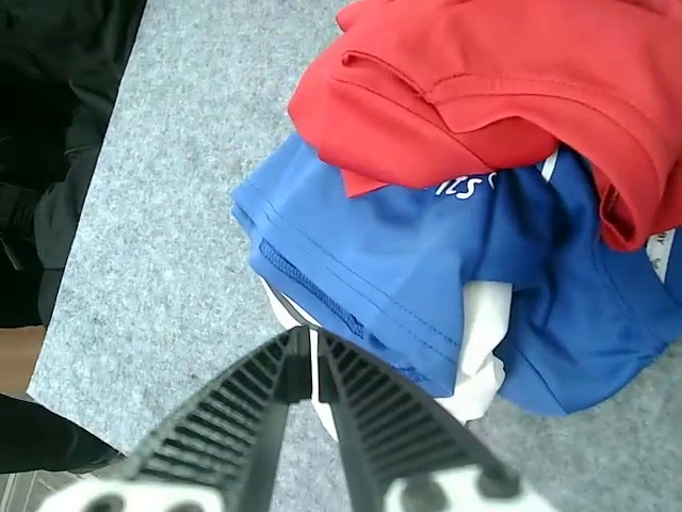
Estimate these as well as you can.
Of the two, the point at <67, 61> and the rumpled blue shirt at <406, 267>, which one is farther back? the point at <67, 61>
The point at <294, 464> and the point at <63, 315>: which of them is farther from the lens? the point at <63, 315>
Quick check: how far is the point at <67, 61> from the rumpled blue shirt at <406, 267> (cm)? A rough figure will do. 49 cm
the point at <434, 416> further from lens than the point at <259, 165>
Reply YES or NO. NO
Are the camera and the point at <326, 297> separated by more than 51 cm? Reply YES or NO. NO
